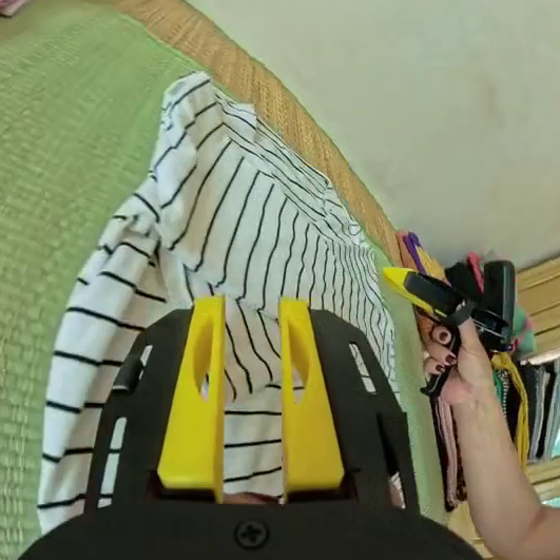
Question: What depth does the camera see the surface at [426, 534] at?
Answer: In camera coordinates, the surface at [426, 534] has a depth of 0.042 meters.

Question: Let me know the depth of the surface at [331, 483].
Answer: The surface at [331, 483] has a depth from the camera of 0.059 meters.

Question: I'd like the distance from the camera to the surface at [171, 536].
Answer: From the lens, the surface at [171, 536] is about 0.040 meters away.

Question: From the camera's point of view, is the surface at [118, 535] more than 0.02 meters away?
Answer: yes

Question: Range to the surface at [286, 546]?
Answer: The surface at [286, 546] is at a depth of 0.040 meters.

Question: Camera distance of the surface at [233, 530]?
Answer: From the look of it, the surface at [233, 530] is 0.043 meters from the camera.

